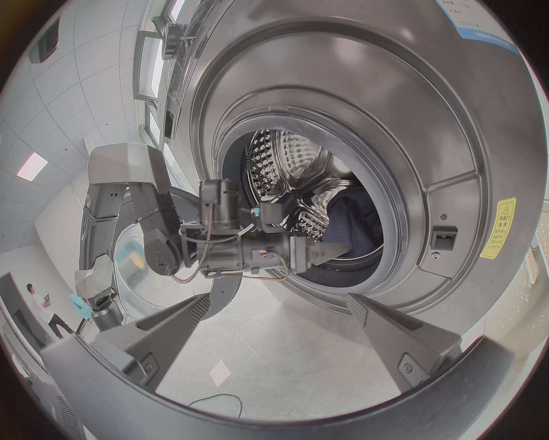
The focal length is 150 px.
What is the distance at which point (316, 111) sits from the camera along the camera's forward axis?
96 millimetres

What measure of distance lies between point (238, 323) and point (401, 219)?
2.552 feet

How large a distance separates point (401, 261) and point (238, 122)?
0.757 feet

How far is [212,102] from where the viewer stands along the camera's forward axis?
15.0 cm

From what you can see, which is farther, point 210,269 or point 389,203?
point 210,269

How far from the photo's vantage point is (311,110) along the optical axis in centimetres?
9.7

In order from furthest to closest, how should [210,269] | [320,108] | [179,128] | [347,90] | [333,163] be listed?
[333,163] → [179,128] → [210,269] → [320,108] → [347,90]

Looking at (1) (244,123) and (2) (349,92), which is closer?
(2) (349,92)

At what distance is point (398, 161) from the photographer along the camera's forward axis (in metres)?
0.080

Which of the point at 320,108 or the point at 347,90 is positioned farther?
the point at 320,108

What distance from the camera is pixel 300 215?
56.5 centimetres

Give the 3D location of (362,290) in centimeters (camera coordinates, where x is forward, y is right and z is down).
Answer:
(18.8, 12.9, 10.5)

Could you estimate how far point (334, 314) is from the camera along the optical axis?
0.984 ft

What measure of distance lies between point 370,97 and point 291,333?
66.5cm

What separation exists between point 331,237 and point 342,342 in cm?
37.0

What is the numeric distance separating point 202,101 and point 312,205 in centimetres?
47.1

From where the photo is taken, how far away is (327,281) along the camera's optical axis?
0.271 m

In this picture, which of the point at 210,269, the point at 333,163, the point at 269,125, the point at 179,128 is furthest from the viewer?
the point at 333,163

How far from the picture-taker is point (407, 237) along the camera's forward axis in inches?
4.07

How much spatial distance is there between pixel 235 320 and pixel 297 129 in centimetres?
81.5

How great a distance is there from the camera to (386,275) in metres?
0.140

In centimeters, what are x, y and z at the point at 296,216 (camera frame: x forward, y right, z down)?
(56.3, 8.3, -0.9)

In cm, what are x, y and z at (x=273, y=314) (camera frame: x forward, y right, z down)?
(59.7, -0.8, 42.5)
